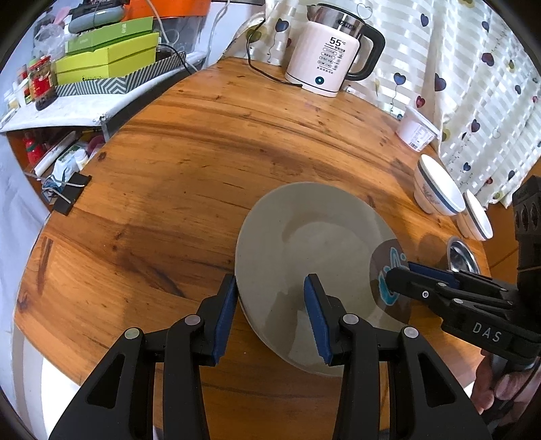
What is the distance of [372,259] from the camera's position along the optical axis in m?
0.154

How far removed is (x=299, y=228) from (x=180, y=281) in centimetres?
9.4

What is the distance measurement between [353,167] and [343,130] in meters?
0.108

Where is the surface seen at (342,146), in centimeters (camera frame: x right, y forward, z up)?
(11.5, 29.2, 12.4)

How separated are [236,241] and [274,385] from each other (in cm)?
11.4

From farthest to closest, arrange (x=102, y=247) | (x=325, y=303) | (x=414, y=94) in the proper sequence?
(x=414, y=94) > (x=102, y=247) > (x=325, y=303)

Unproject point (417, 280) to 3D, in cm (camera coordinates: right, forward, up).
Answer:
(10.7, 11.8, -3.9)

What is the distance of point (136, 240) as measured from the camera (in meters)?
0.141

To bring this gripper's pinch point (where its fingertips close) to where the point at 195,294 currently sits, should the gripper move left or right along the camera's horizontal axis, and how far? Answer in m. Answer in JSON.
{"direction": "left", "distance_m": 0.051}

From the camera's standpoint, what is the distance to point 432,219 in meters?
0.270

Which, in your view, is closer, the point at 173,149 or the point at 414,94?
the point at 173,149

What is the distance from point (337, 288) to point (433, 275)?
9.6 cm

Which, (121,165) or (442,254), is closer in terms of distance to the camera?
(121,165)

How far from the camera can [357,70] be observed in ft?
1.392

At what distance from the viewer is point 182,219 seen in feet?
0.529

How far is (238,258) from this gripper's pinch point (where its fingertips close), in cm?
2.8

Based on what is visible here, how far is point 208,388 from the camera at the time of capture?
0.332 ft

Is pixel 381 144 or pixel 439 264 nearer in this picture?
pixel 439 264

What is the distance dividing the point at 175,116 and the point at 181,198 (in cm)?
15.0

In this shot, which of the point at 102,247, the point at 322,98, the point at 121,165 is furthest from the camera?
the point at 322,98

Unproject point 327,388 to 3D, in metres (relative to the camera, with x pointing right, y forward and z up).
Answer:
(0.044, 0.117, -0.121)

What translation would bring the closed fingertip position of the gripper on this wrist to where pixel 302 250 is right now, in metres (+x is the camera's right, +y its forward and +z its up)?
(0.023, 0.012, 0.018)

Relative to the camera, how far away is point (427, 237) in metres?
0.241

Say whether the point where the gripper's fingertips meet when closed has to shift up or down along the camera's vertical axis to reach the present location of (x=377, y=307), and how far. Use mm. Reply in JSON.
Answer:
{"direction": "down", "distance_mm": 26}

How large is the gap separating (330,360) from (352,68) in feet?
2.153

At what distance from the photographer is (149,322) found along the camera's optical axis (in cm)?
11.4

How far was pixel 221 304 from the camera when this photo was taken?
88 mm
